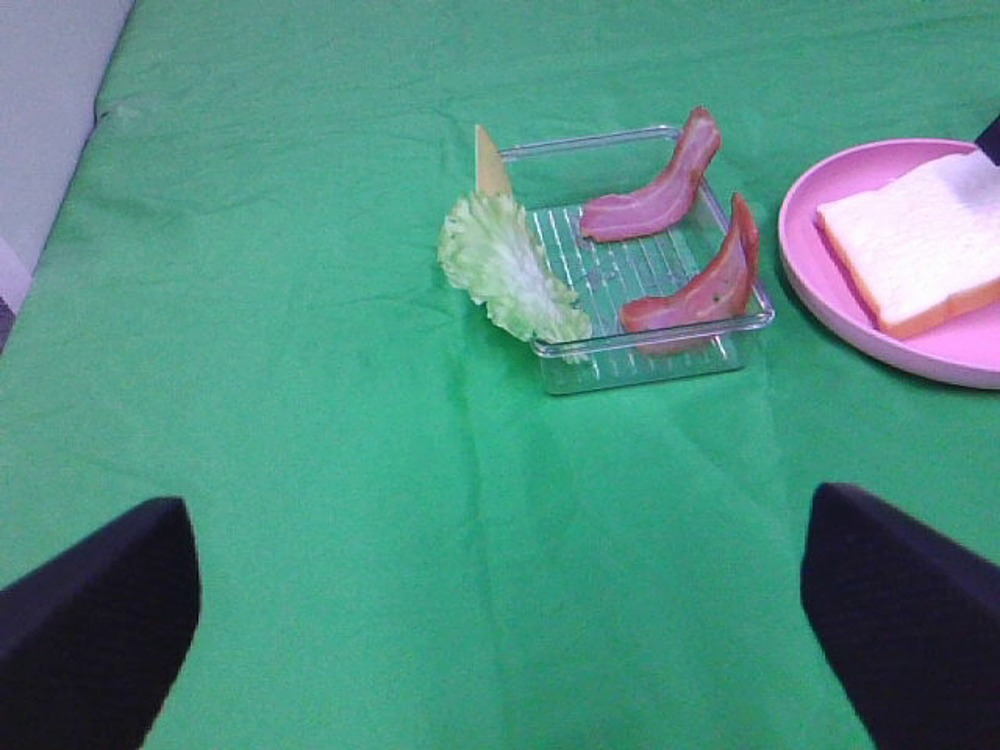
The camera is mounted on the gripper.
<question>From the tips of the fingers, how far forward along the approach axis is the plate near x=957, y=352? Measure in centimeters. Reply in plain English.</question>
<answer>31.1 cm more.</answer>
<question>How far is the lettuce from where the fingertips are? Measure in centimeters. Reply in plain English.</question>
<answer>Looks like 32.7 cm.</answer>
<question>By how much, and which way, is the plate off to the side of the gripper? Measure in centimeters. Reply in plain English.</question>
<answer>Close to 26.9 cm to the right.</answer>
